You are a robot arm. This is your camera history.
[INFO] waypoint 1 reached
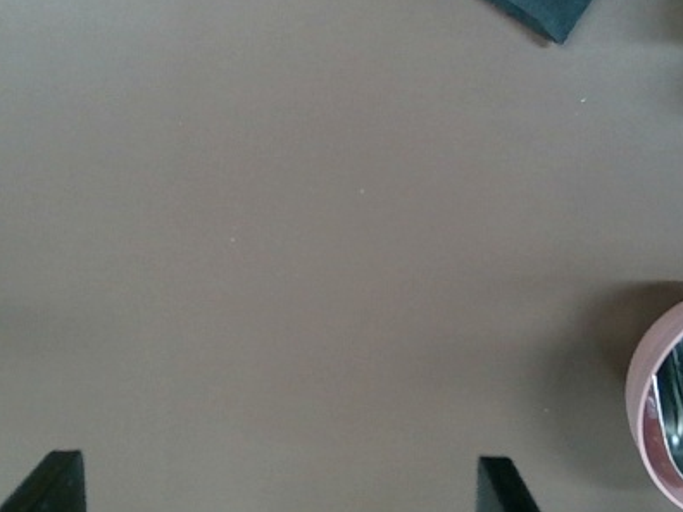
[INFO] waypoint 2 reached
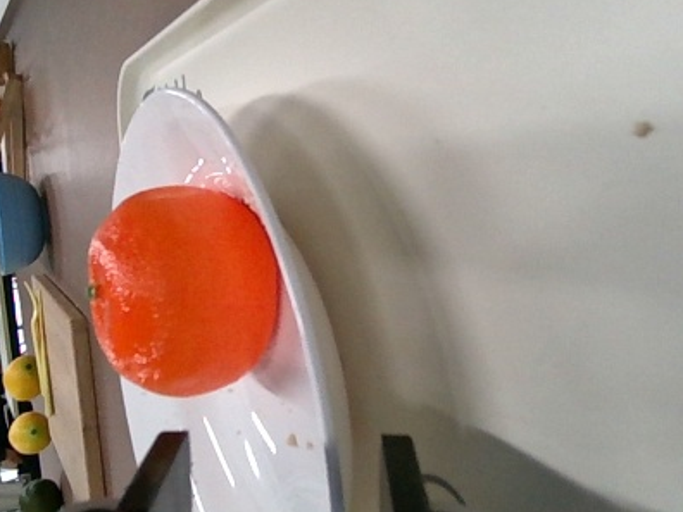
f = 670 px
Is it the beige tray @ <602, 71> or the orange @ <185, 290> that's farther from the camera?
I'd go with the orange.
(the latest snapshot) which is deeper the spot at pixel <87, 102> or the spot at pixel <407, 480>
Looks like the spot at pixel <87, 102>.
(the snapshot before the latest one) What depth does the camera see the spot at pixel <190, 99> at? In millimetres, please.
Close to 536 millimeters.
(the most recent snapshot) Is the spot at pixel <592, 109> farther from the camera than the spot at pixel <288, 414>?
no
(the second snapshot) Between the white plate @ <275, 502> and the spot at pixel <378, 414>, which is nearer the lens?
I'd say the spot at pixel <378, 414>.
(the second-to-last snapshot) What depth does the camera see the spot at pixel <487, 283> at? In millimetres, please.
575 millimeters.
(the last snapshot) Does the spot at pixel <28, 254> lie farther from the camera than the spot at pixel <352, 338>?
yes
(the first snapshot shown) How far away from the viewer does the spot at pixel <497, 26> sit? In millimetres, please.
523 millimeters from the camera.
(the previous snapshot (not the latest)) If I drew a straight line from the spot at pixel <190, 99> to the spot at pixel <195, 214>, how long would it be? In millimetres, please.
Best guess: 96 millimeters.
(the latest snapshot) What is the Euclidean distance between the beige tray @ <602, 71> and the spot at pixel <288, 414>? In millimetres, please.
161 millimeters
